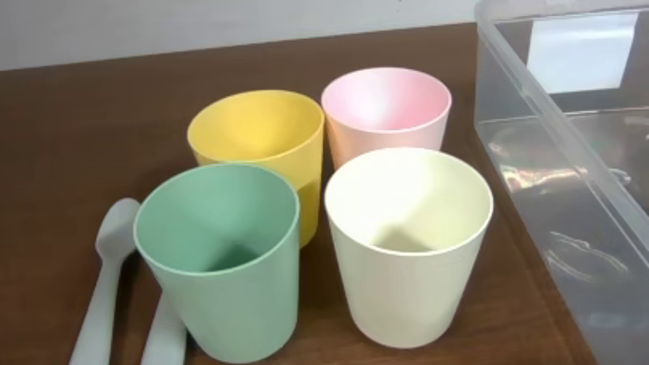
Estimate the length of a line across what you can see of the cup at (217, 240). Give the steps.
Actual span ~ 9.8 cm
Edge pixels: (217, 164), (217, 359)
Apparent span = 359 - 164 = 195 px
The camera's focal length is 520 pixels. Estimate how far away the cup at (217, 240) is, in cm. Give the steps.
Depth = focal length * actual span / apparent span = 520 * 9.8 / 195 = 26.1 cm
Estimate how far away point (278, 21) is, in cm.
57.8
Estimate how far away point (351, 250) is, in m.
0.226
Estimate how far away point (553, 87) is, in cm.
41.7
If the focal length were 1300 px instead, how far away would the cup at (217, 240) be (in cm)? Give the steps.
Depth = focal length * actual span / apparent span = 1300 * 9.8 / 195 = 65.3 cm
